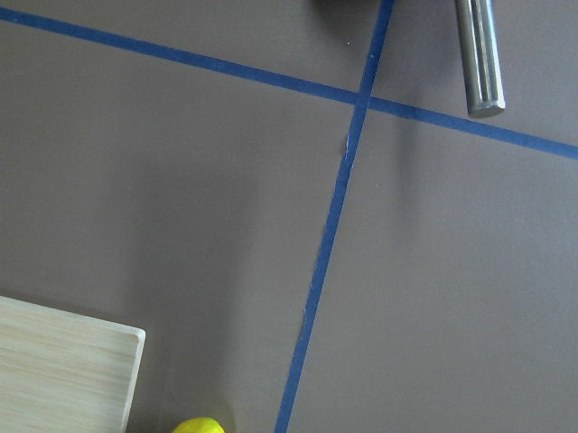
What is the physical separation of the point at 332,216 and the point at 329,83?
10.9 centimetres

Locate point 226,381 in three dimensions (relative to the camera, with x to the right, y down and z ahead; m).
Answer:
(-0.053, 0.139, 0.349)

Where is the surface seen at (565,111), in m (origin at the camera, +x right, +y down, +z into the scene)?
(0.227, -0.086, 0.343)

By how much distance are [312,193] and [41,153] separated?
224 mm

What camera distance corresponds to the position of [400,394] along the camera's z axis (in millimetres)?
351

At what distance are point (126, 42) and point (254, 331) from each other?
0.848ft

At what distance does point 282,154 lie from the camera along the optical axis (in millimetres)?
343

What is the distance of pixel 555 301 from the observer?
1.146ft

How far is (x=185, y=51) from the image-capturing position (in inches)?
13.34

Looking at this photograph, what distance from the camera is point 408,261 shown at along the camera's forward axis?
34.7cm

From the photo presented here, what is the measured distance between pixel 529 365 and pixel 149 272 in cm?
32.8

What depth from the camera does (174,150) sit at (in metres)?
0.342

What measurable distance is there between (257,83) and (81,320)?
0.241 meters

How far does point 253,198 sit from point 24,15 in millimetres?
238

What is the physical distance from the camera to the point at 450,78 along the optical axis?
34.1 cm

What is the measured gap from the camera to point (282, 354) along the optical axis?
34.9cm

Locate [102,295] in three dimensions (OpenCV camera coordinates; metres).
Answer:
(-0.155, 0.067, 0.346)

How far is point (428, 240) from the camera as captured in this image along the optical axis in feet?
1.136
